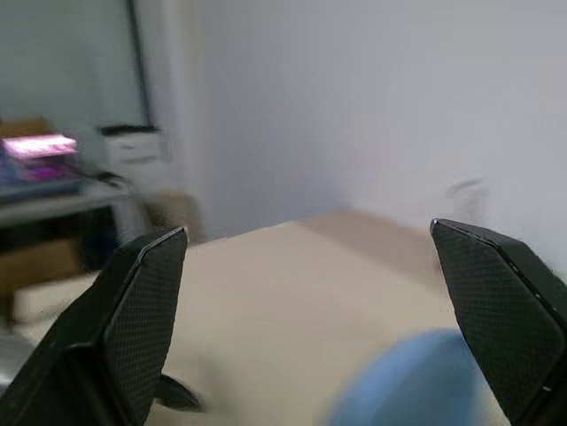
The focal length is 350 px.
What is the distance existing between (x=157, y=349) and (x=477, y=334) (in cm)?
7.2

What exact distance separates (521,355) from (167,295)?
0.074m

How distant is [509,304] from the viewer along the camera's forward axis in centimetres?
6.8

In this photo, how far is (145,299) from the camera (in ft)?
0.229

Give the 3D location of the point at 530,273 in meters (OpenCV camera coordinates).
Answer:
(0.048, 0.011, 0.066)

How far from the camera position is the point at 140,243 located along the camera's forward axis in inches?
2.95

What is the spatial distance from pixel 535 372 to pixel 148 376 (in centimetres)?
7.3

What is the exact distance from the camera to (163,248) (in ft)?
0.263

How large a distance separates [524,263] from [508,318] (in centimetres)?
1.1

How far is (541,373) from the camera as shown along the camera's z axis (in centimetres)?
6.0

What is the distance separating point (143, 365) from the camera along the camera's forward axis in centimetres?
6.8

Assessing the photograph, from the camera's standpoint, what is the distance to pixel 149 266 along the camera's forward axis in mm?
72

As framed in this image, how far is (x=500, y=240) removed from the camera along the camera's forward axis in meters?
0.075

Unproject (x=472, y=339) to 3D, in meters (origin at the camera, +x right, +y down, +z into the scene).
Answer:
(0.045, 0.030, 0.081)

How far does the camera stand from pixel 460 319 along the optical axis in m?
0.088

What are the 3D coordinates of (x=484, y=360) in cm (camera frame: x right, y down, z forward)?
(4.6, 3.3, 7.7)
